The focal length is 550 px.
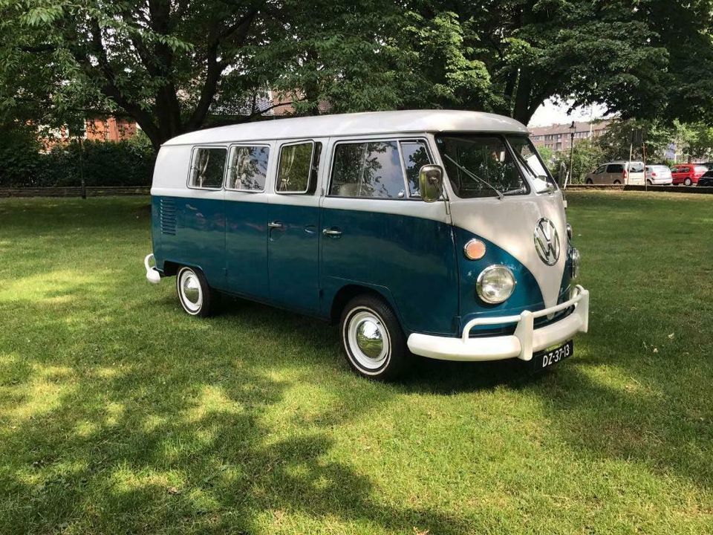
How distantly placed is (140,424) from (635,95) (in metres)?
19.8

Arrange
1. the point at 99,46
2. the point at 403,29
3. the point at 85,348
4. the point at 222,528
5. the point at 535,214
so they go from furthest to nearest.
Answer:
the point at 403,29
the point at 99,46
the point at 85,348
the point at 535,214
the point at 222,528

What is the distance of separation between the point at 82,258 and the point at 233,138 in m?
6.16

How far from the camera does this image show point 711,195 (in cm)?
2362

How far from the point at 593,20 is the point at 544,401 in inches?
701

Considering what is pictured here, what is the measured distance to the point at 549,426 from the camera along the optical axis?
391 cm

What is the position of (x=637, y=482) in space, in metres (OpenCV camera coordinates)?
(1.66, 1.27, 3.26)

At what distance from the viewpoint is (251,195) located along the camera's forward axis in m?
5.68

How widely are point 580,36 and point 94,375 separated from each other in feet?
57.4

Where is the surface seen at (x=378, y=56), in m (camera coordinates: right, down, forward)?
(0.55, -5.28, 13.88)

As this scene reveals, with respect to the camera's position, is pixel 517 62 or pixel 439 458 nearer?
pixel 439 458

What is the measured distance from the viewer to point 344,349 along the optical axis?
500 cm

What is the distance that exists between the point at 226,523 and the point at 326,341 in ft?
9.51

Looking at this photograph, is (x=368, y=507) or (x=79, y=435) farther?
(x=79, y=435)

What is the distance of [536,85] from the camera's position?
68.6ft

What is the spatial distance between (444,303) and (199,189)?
3507 millimetres

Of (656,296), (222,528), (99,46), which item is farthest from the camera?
(99,46)

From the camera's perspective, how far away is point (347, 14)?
533 inches

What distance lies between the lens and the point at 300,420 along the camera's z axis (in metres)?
4.07

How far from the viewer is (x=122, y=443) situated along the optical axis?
3.76 meters

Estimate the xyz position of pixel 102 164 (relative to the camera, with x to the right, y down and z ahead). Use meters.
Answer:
(-12.89, -5.23, 28.11)

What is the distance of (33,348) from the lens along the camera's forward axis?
5.63 metres

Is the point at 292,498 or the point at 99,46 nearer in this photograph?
the point at 292,498
